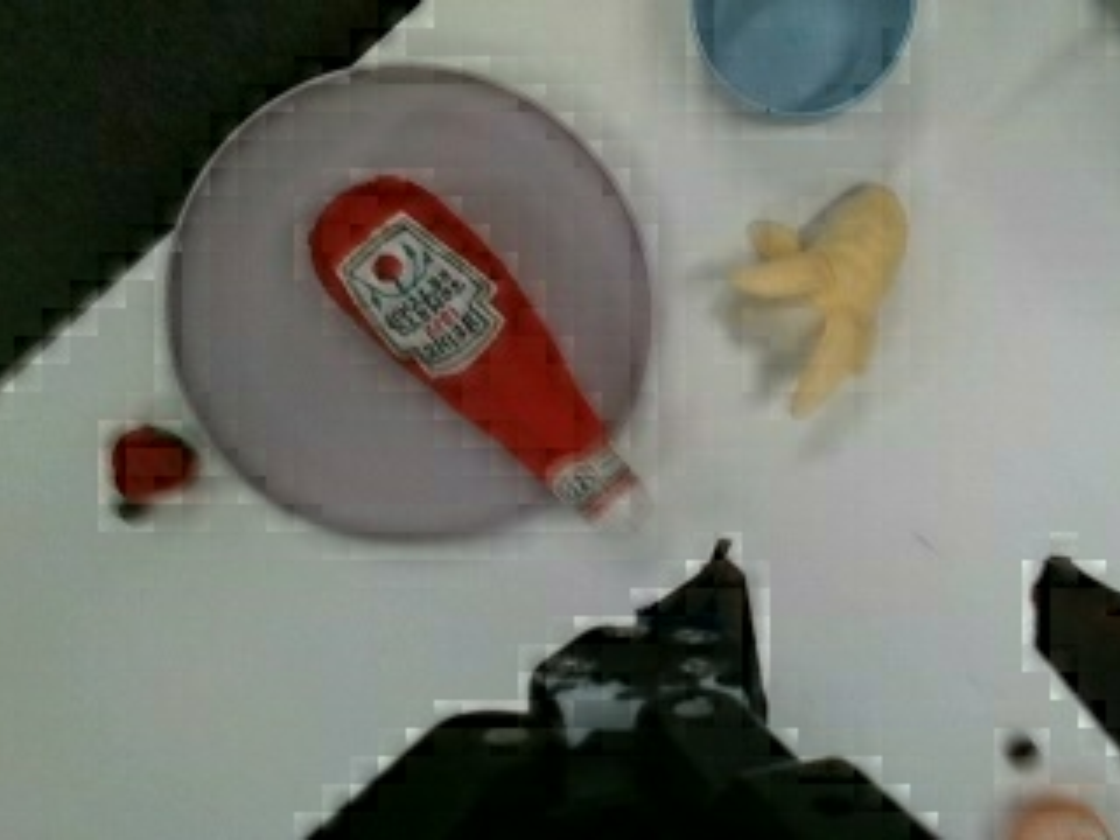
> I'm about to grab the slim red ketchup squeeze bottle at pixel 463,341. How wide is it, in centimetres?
6.1 cm
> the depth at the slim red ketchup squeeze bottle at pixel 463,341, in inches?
20.2 in
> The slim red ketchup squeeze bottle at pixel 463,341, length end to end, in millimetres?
206 mm
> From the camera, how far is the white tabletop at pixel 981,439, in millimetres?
558 mm
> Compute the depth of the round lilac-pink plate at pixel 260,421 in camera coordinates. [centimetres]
54.8 cm
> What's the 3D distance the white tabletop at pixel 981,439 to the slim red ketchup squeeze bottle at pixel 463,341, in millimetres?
267 mm
